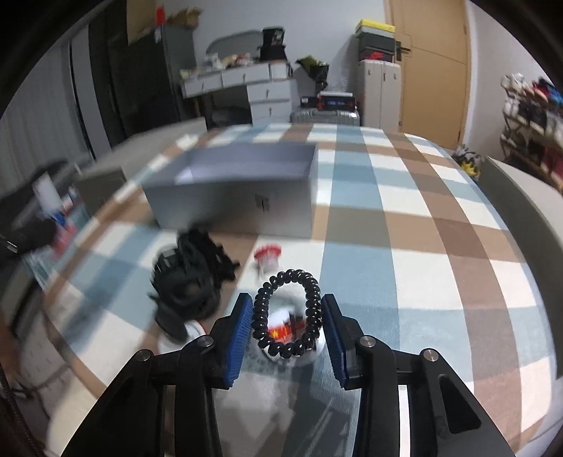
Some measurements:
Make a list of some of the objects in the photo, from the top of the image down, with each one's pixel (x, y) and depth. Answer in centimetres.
- white cabinet: [379, 90], 115.0 cm
- white desk: [272, 95], 137.7 cm
- silver suitcase: [299, 115], 126.3 cm
- gray storage box: [265, 189], 17.3 cm
- small red-capped container: [267, 257], 17.1 cm

